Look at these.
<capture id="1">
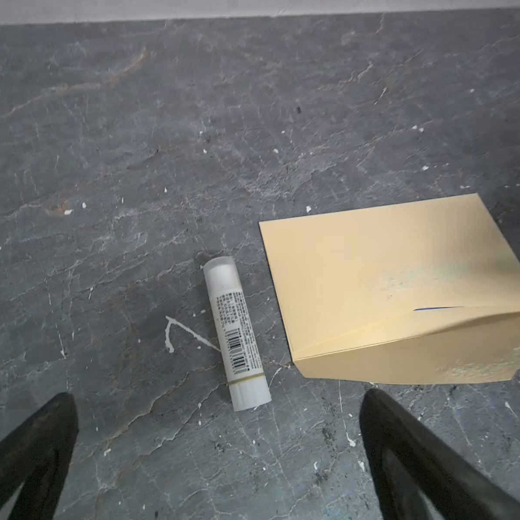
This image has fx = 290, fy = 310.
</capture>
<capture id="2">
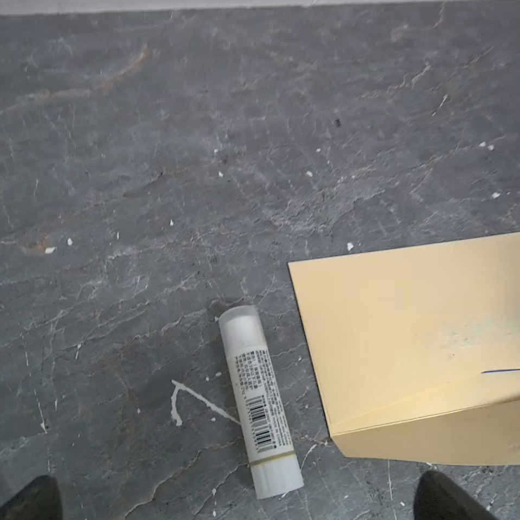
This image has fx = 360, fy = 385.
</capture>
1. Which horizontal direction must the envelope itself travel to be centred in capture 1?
left
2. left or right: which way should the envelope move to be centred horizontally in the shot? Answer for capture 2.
left
